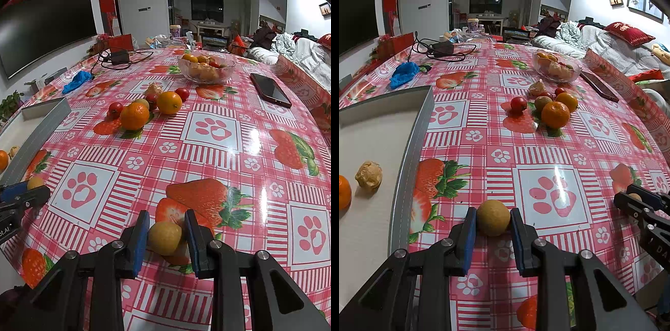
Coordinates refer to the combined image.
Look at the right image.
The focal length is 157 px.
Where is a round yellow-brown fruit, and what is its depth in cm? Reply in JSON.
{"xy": [493, 222], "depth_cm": 10.2}
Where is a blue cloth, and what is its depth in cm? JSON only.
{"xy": [403, 73], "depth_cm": 27.4}
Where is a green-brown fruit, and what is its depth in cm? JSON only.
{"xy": [540, 103], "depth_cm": 19.4}
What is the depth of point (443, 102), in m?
0.214
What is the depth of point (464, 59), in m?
0.333
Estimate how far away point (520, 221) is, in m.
0.098
